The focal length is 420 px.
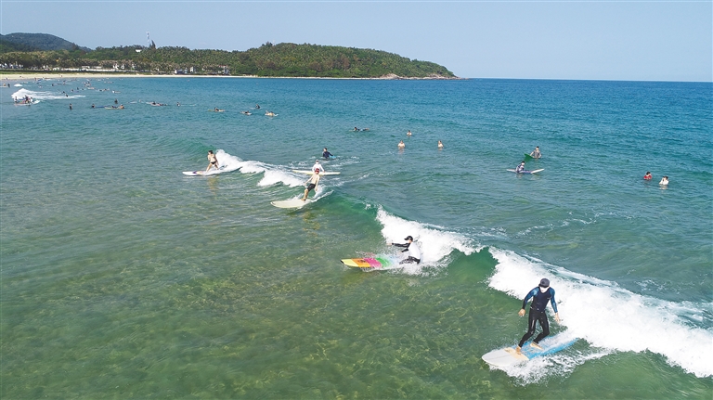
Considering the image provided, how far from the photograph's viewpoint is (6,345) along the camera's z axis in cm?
1145

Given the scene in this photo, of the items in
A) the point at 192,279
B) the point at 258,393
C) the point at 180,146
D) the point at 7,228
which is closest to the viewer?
the point at 258,393

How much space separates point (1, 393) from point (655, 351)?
16841 mm

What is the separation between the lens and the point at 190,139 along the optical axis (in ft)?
142

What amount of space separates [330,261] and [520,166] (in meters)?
20.6

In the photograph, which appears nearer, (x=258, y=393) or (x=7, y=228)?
(x=258, y=393)

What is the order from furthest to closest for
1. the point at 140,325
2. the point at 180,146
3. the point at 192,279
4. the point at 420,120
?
1. the point at 420,120
2. the point at 180,146
3. the point at 192,279
4. the point at 140,325

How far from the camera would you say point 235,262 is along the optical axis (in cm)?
1636

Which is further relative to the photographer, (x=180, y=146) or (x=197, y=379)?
(x=180, y=146)

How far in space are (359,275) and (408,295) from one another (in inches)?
85.3

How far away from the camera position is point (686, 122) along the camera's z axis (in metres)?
64.6

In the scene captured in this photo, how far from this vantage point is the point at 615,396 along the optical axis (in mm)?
10266

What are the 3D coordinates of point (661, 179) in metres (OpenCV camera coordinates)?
(21.51, -1.44, 29.81)

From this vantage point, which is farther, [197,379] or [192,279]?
[192,279]

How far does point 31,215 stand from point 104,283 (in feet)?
30.7

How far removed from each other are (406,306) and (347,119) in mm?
54790

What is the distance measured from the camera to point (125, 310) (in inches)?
517

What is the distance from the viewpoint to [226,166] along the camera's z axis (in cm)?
3250

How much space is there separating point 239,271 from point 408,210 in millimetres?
10886

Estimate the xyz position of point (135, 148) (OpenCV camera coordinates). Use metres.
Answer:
(-19.78, -4.56, 37.75)

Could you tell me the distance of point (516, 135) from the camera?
50250mm

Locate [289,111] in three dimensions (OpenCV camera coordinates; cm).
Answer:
(-1192, -1562, 7488)

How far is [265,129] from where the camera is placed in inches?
2088
